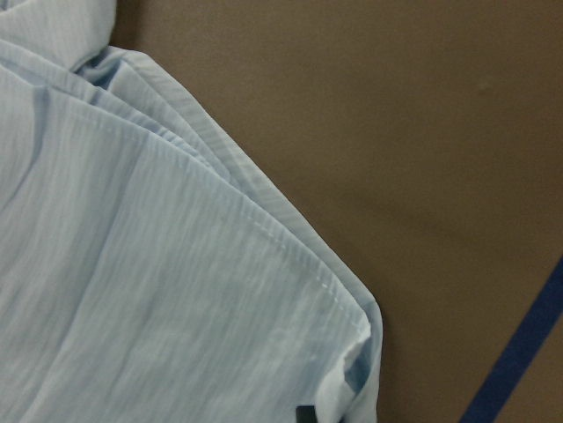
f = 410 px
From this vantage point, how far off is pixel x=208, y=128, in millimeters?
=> about 180mm
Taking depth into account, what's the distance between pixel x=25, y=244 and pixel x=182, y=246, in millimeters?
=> about 82mm
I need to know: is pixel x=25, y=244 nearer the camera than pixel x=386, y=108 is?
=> no
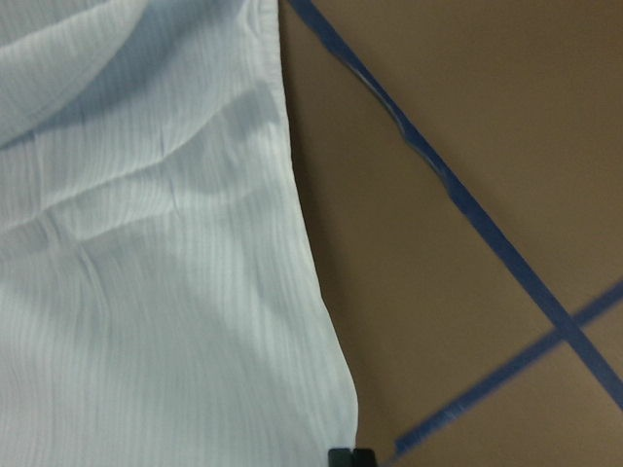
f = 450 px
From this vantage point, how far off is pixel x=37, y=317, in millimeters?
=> about 270mm
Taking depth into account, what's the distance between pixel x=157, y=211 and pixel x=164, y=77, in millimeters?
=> about 74mm
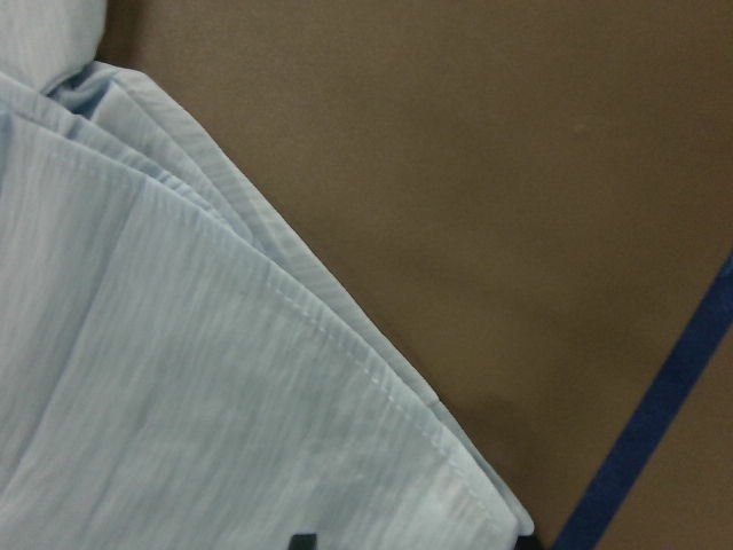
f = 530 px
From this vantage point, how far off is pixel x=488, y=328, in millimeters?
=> about 162mm
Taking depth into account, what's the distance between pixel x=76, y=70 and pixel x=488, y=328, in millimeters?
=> about 159mm
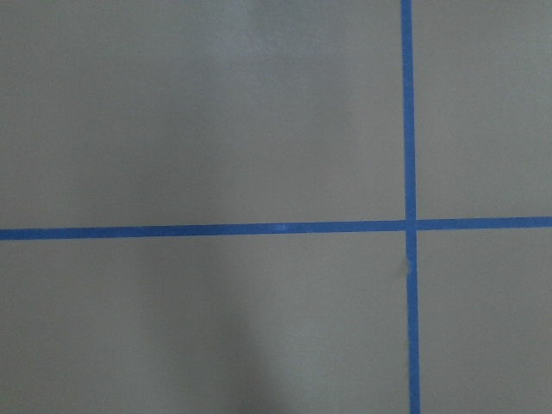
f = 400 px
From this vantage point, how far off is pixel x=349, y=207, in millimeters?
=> about 368mm
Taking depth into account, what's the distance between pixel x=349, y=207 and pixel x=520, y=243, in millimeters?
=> about 164mm
